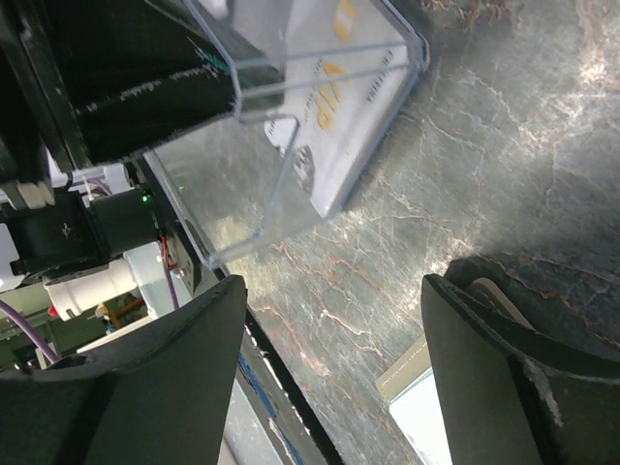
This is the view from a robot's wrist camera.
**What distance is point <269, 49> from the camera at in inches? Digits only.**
7

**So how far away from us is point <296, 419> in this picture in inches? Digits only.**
14

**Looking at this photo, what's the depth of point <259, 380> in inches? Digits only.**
16

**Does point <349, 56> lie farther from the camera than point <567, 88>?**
yes

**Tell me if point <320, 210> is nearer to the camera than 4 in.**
no

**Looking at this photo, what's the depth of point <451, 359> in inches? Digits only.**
4

